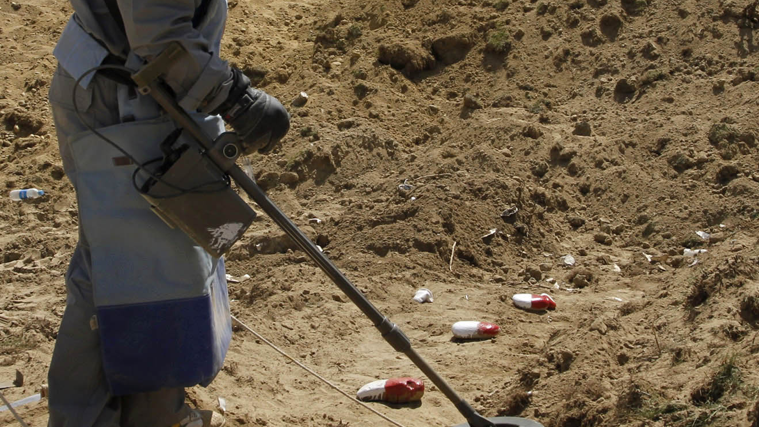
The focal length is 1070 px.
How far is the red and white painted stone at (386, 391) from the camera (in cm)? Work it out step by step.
Opposite edges: (357, 390), (425, 390)
Actual size ≈ 30.8 cm
Size in pixels = 425 - 357 = 68 px
Distance from the camera = focal length * actual size / size in pixels = 1070 * 30.8 / 68 = 484.6 cm
